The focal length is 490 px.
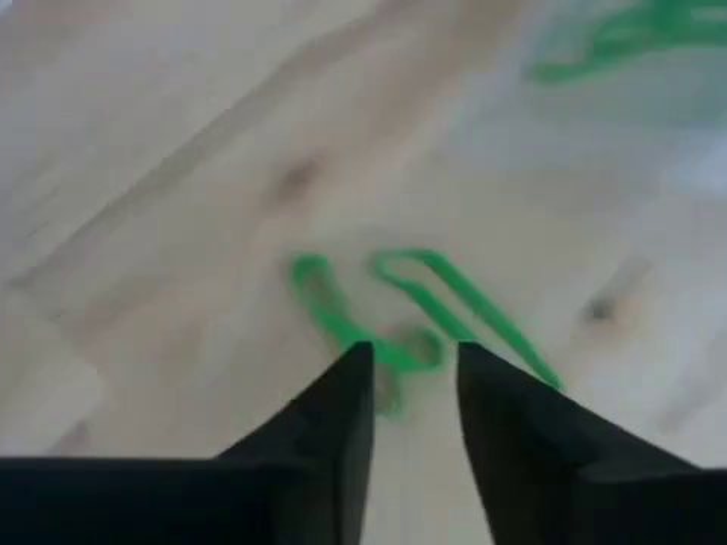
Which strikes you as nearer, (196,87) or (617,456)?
(617,456)

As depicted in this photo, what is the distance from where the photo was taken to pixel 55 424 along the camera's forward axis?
0.477 feet

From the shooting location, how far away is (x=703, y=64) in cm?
18.3

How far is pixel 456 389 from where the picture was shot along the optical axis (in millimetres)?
84

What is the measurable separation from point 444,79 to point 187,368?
0.416 ft

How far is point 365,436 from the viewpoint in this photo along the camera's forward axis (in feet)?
0.275

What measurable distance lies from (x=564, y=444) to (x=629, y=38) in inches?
6.85

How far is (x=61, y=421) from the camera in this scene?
146mm

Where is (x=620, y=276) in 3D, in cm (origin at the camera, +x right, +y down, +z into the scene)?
(9.2, 0.1, 17.6)

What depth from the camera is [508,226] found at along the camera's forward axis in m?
0.170

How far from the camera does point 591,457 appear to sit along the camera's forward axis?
56 mm

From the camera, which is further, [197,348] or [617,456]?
[197,348]

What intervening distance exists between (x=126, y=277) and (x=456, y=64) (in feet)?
0.421

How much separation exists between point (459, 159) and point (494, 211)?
0.070ft

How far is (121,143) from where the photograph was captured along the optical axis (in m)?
0.149

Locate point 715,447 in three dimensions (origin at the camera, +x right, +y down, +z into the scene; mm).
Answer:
(131, 65, 182)

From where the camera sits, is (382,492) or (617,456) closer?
(617,456)
